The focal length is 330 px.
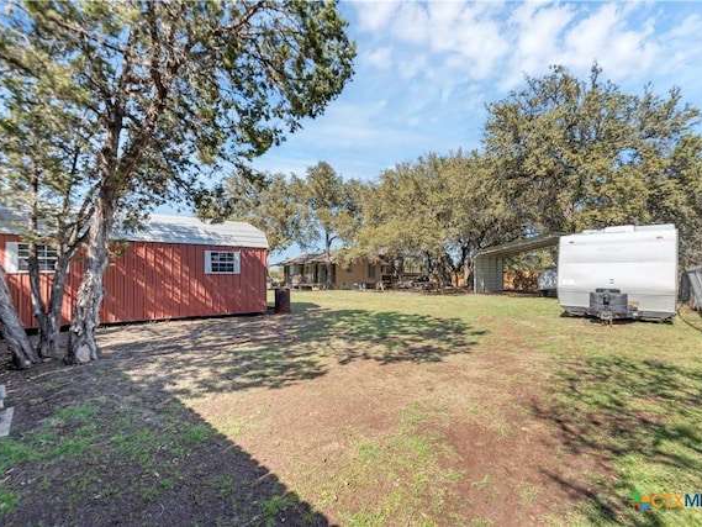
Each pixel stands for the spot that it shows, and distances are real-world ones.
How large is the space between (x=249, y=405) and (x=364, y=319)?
7.04 metres

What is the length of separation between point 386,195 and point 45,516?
2390 centimetres

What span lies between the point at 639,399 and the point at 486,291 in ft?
62.2

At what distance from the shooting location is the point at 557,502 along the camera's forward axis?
2336mm

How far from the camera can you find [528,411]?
151 inches

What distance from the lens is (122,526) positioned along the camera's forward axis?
201 centimetres

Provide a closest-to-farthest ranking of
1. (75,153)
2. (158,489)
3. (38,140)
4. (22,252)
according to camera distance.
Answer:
(158,489) → (38,140) → (75,153) → (22,252)

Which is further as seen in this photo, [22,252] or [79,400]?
[22,252]

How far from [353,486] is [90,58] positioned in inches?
225

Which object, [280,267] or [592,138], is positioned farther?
[280,267]

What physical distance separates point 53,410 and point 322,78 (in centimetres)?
562

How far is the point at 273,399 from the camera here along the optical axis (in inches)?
162

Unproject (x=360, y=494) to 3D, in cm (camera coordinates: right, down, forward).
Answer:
(7, 166, 238)

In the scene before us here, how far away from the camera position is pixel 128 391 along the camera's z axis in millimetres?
4197

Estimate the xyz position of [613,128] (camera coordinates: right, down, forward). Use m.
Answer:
(11.74, -6.01, 15.30)

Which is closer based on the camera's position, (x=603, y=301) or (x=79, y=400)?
(x=79, y=400)

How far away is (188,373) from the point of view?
5.07 m

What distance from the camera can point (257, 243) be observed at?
1197cm

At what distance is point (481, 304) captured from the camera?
1513 cm

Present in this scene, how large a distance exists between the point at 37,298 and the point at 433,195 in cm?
1903

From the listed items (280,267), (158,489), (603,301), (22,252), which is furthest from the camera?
(280,267)

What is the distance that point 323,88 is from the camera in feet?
17.4

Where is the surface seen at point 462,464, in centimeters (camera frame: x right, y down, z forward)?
(92, 167, 278)
